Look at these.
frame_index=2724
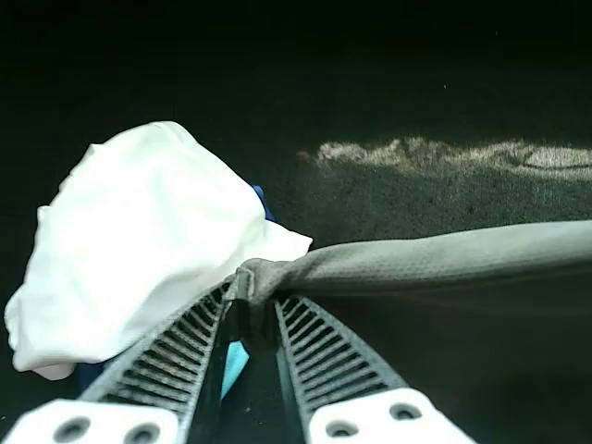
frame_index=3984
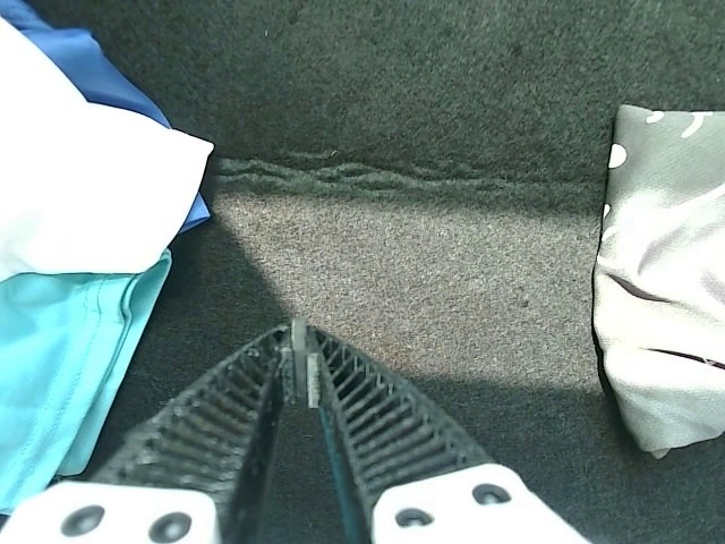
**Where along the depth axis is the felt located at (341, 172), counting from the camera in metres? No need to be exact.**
approximately 0.23 m

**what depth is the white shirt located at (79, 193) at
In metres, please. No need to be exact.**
approximately 0.20 m

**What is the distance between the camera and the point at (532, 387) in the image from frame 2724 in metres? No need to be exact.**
approximately 0.25 m

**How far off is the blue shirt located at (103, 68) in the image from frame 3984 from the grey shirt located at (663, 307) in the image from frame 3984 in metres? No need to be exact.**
approximately 0.25 m

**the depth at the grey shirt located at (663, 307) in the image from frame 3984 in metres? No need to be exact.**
approximately 0.23 m

